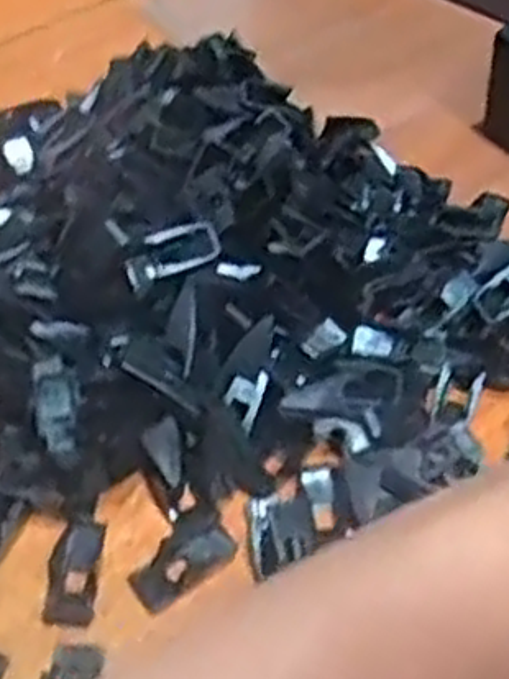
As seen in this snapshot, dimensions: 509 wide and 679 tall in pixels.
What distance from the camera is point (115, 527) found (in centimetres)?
44.2

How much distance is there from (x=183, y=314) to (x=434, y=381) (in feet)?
0.37

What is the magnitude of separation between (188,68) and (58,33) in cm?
12.6

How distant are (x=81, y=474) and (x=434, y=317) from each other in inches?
6.68

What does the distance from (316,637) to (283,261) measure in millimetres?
229

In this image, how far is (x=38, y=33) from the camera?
67.1 cm

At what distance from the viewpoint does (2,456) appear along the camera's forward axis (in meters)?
0.45

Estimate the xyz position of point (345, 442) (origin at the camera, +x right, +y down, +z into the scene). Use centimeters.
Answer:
(3.7, 4.2, 44.5)

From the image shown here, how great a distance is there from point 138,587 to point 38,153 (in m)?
0.25

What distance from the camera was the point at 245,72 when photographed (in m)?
0.58

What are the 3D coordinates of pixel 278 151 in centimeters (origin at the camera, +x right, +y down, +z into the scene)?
(1.2, -9.1, 52.3)

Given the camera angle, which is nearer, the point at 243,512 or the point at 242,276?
the point at 243,512

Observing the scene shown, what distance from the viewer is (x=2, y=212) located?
1.773ft

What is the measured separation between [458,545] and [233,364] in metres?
0.17

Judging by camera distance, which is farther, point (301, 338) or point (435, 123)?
point (435, 123)

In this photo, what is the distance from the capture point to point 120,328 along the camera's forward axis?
476 millimetres

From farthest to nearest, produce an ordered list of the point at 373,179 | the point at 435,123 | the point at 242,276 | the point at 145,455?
the point at 435,123, the point at 373,179, the point at 242,276, the point at 145,455

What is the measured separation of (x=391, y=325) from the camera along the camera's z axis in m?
0.49

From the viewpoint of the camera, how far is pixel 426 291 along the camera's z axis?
49.4 centimetres

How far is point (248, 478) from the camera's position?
0.45 meters

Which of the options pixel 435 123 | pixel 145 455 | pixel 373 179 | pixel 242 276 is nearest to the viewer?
pixel 145 455

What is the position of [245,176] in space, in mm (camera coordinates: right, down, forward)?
(-4, -77, 512)

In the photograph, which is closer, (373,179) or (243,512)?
(243,512)
